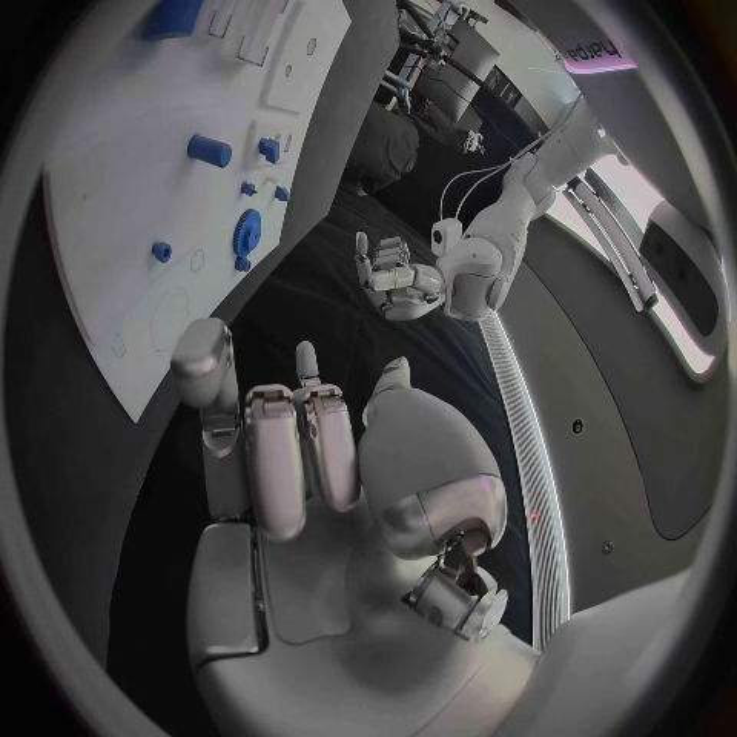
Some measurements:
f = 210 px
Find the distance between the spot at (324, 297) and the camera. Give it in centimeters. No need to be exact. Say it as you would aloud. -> One hundred one centimetres
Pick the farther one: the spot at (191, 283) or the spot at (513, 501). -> The spot at (513, 501)
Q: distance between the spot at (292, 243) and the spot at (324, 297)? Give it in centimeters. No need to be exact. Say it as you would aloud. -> Fifty centimetres
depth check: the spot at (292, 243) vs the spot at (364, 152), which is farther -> The spot at (364, 152)
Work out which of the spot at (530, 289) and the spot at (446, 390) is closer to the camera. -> The spot at (446, 390)
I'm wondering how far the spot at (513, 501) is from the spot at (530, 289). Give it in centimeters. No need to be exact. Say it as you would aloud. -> One hundred fifty-three centimetres
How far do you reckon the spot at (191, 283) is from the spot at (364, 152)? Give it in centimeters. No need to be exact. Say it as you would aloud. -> One hundred thirty centimetres
